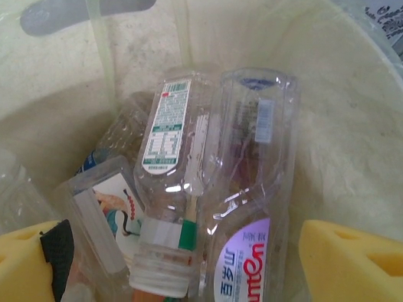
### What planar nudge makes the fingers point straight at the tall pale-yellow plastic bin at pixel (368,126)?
Move the gripper 3 in right and 0 in up.

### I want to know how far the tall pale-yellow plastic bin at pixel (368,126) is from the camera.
Depth: 5 in.

